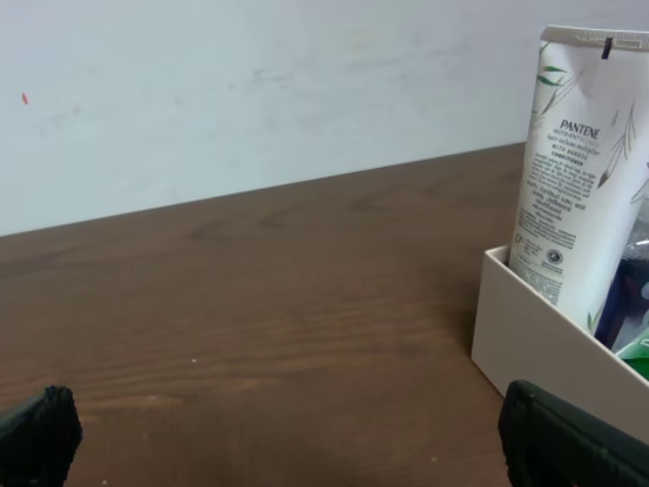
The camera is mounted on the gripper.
How far into the scene is the white tube, counting from the camera? Round it. The depth is 7 inches.
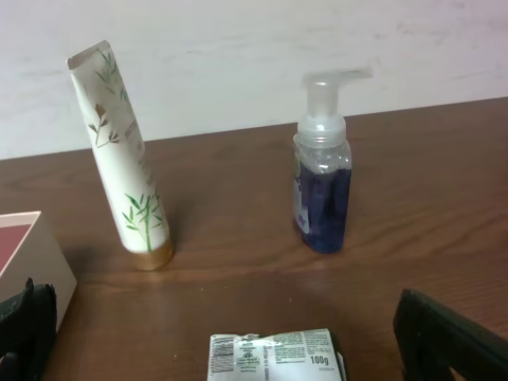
How far into the scene is the white Pantene tube, counting from the camera? Round it. The depth is 11 inches.
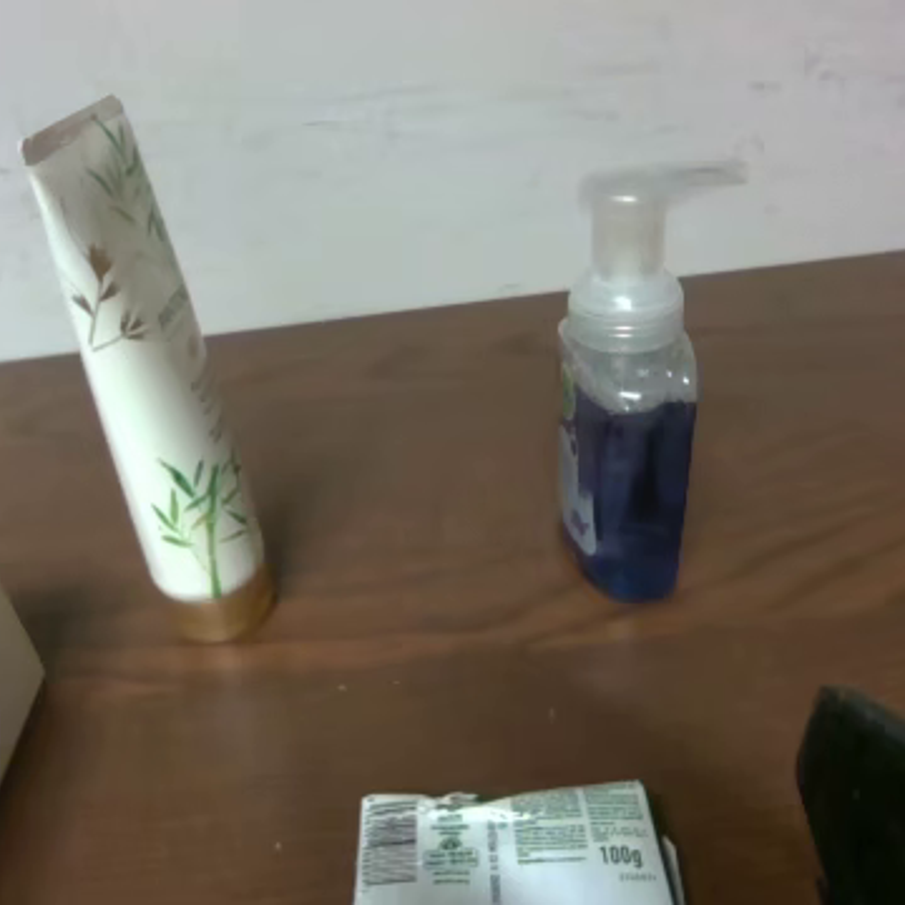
How far into the scene is the white Pantene tube, counting from the camera? Round it. The depth is 11 inches.
